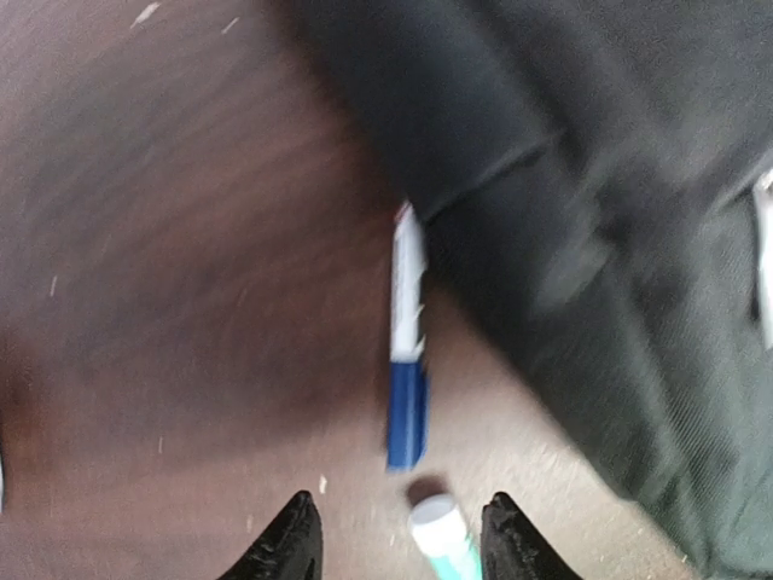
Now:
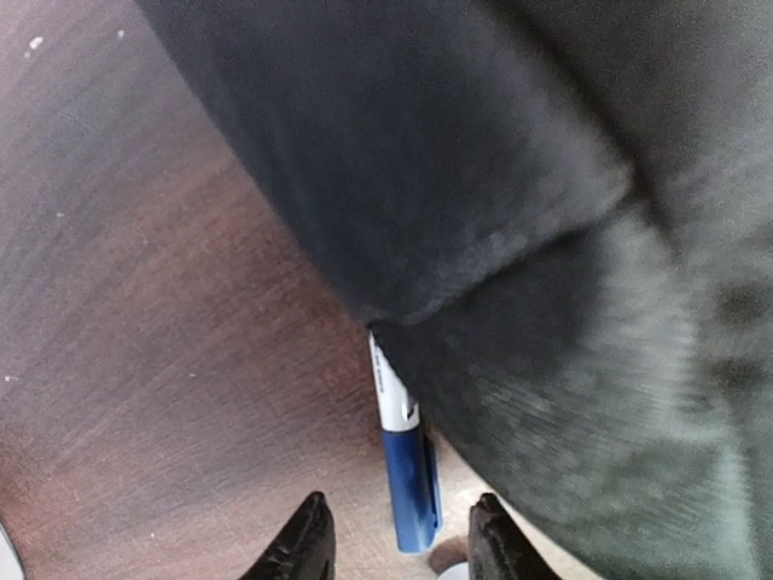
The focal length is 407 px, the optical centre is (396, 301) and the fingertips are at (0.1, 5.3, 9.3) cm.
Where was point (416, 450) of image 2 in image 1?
[415, 381]
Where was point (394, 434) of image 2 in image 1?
[399, 365]
